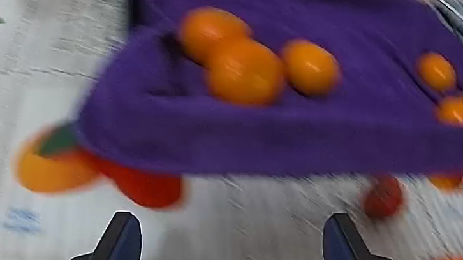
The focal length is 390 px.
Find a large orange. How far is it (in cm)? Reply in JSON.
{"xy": [243, 71], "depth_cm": 20.2}
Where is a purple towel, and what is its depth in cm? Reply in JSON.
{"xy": [151, 113], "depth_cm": 16.1}
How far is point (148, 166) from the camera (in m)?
0.178
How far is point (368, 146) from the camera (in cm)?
20.5
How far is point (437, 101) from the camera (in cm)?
30.4
